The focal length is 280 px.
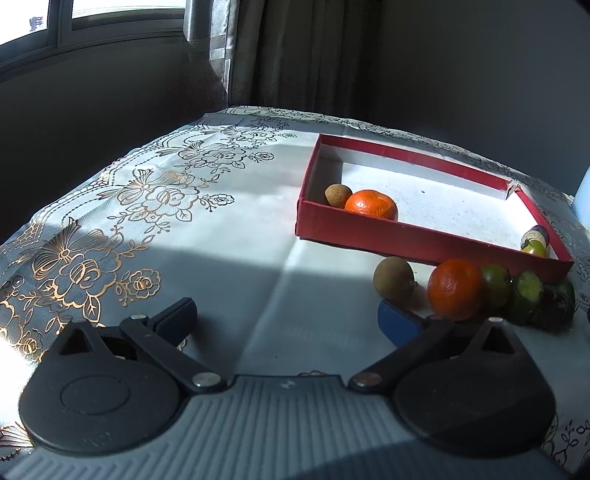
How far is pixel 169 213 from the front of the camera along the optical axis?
23.9 centimetres

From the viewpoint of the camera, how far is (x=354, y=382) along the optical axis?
59 millimetres

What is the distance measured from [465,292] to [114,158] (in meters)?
0.814

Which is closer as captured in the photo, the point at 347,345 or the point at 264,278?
the point at 347,345

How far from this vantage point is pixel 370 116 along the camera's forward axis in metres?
1.261

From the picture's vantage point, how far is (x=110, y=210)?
0.770 ft

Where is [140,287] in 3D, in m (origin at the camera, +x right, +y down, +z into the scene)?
(-0.100, 0.036, 0.166)

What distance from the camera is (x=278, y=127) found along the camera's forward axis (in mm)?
484

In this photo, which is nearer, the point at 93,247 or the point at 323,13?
the point at 93,247

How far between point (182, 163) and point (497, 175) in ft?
2.000

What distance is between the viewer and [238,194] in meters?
0.274

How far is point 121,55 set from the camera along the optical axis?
51.5cm

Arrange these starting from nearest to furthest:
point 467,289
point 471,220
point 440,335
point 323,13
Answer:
point 440,335
point 467,289
point 471,220
point 323,13

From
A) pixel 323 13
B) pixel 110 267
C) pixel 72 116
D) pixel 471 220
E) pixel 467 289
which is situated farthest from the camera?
pixel 323 13

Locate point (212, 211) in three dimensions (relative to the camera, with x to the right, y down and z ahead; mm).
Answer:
(-69, -22, 247)

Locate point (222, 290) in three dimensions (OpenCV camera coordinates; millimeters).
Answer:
(-43, 37, 174)

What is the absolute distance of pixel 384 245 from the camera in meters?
0.211

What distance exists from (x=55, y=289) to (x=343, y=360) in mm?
207

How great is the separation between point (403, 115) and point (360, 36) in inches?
17.53

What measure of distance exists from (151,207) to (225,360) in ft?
0.577

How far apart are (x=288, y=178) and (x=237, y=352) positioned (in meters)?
0.218

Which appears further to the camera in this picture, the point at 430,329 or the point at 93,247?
the point at 93,247

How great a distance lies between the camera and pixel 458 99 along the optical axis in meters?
0.999
